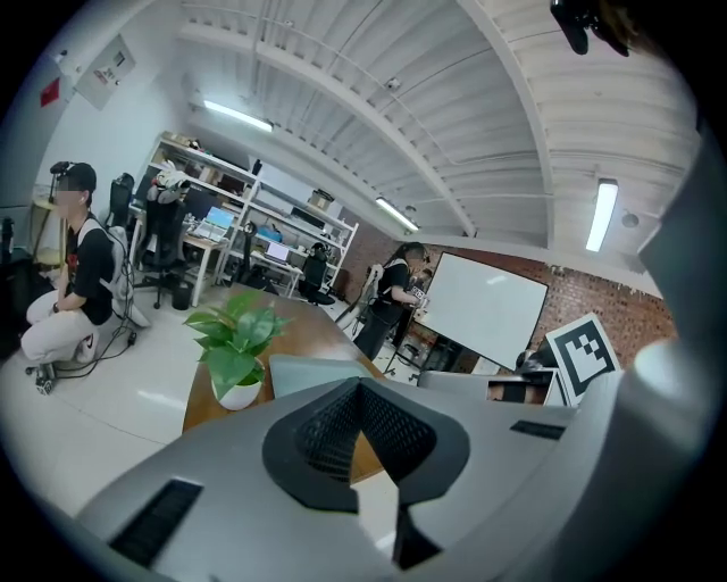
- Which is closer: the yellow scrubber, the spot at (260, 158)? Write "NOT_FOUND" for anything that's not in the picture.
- NOT_FOUND
